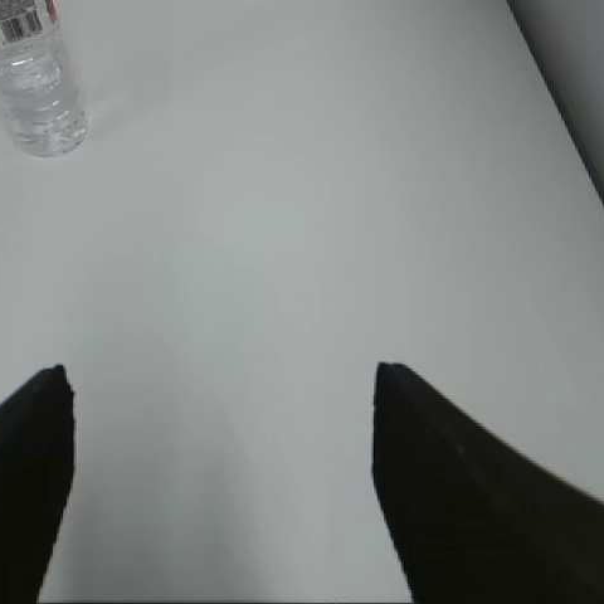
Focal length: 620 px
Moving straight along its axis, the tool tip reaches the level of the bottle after 351 millimetres.
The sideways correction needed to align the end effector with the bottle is 130 millimetres to the left.
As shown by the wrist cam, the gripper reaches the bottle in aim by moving up.
